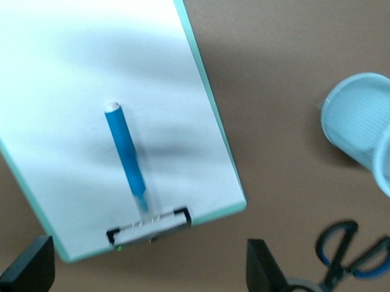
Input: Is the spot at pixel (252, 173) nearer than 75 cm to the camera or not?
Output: yes
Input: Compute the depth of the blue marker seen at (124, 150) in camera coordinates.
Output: Estimated at 32.2 cm.
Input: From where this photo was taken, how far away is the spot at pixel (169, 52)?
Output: Somewhere near 30.2 cm.
